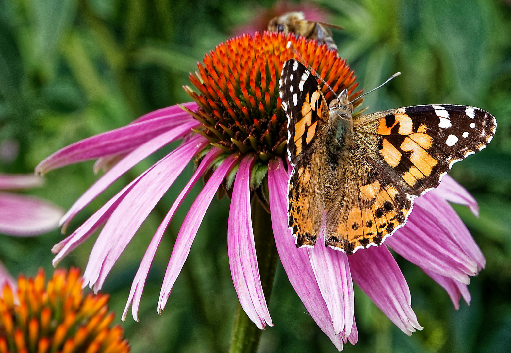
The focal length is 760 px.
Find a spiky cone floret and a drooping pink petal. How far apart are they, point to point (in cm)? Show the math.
Spiky cone floret: at (256, 90), depth ≈ 16.4 cm
Drooping pink petal: at (245, 248), depth ≈ 14.3 cm
Offset in the image plane ≈ 3.2 cm
Depth offset = 16.4 − 14.3 = 2.1 cm
Distance = √(offset in the image plane² + depth offset²) = √(3.2² + 2.1²) = 3.8 cm
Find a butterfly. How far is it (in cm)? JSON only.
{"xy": [366, 159], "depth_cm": 16.2}
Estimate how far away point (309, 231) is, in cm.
14.2
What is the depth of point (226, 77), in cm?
17.0
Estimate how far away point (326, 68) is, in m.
0.17
